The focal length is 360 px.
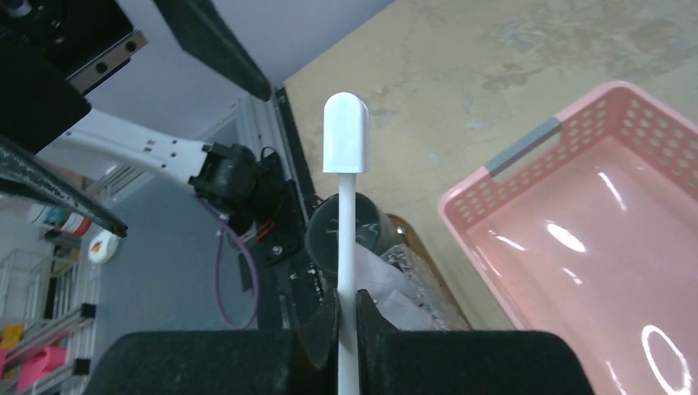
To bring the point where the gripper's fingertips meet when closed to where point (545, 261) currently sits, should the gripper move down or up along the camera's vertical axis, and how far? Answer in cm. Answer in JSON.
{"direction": "down", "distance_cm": 2.6}

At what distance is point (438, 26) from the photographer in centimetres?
57.2

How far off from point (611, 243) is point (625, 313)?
0.07 m

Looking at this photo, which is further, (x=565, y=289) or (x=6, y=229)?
(x=6, y=229)

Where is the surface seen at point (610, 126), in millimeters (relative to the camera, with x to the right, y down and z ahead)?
(268, -79, 371)

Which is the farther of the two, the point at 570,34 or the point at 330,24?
the point at 330,24

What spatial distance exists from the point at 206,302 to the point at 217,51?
50.1 centimetres

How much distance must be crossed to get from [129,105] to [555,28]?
75.1cm

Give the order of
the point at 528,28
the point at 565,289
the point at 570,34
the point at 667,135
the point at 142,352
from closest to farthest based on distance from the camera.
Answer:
1. the point at 142,352
2. the point at 667,135
3. the point at 565,289
4. the point at 570,34
5. the point at 528,28

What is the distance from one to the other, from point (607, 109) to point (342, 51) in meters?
0.46

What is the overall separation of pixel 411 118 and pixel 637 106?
272mm

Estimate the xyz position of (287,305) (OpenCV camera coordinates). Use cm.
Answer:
(-9.5, 14.7, 50.5)

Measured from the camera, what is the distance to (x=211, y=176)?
1.540 ft

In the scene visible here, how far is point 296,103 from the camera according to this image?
0.67 metres

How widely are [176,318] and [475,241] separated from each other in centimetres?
50.4

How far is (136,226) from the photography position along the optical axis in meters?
0.77

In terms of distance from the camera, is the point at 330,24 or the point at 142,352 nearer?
the point at 142,352

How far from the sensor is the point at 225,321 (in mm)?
546

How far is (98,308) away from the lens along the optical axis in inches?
28.38

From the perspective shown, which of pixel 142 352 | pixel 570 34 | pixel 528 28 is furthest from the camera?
pixel 528 28

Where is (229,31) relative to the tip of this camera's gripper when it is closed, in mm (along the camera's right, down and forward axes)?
(-59, -118, 25)

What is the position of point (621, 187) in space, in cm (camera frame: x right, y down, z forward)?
(27.4, -1.5, 36.4)

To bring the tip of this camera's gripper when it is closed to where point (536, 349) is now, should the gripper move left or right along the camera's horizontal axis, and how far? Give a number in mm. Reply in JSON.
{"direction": "right", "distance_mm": 19}

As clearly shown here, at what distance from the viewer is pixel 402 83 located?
56.3 cm

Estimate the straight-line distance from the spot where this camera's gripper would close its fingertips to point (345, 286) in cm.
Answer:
1.1

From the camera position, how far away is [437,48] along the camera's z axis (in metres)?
0.56

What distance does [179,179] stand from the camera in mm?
458
